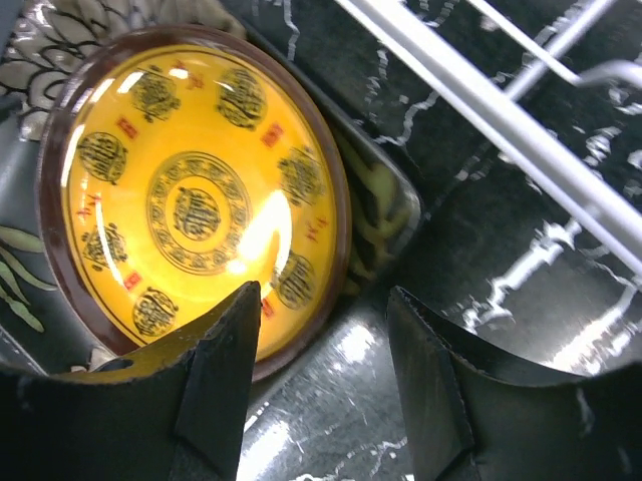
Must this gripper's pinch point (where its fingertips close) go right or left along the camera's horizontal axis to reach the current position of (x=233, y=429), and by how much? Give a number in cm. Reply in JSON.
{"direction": "left", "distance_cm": 2.4}

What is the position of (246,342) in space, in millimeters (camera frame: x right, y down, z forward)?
(-25, 31, 125)

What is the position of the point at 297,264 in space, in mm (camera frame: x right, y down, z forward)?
(-12, 8, 169)

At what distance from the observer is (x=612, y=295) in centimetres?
14.7

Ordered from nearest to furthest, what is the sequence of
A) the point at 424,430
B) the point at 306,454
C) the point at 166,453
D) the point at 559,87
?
the point at 166,453 < the point at 424,430 < the point at 559,87 < the point at 306,454

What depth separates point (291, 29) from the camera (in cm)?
16.5

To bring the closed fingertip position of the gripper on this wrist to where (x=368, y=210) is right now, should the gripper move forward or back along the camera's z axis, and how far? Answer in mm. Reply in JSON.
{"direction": "forward", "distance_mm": 19}

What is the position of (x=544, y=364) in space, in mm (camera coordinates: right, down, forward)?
(89, 48, 158)

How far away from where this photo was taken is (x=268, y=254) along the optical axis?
17.4 centimetres

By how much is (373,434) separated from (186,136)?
16.1 centimetres

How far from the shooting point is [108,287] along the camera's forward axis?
0.619 ft

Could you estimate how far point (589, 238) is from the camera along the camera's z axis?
5.77 inches

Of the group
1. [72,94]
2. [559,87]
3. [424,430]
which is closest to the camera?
[424,430]

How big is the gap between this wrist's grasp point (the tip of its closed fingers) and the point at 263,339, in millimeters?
44

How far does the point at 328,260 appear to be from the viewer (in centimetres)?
16.5

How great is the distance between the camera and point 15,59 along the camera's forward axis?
184mm

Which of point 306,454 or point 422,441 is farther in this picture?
point 306,454

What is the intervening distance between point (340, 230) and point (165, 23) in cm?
12.2

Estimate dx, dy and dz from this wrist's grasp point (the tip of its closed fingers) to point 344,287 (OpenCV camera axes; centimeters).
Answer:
(1.0, -0.1, 2.6)

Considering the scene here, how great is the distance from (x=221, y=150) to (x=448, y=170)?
0.097 metres

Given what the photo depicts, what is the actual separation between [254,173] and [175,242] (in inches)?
2.04

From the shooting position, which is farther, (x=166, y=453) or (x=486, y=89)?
(x=486, y=89)

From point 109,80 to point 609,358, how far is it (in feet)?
0.769

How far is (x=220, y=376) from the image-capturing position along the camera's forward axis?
9.6cm

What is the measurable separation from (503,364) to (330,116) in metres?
0.121

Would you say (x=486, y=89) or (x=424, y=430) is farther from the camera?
(x=486, y=89)

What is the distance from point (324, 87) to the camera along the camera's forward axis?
0.165 m
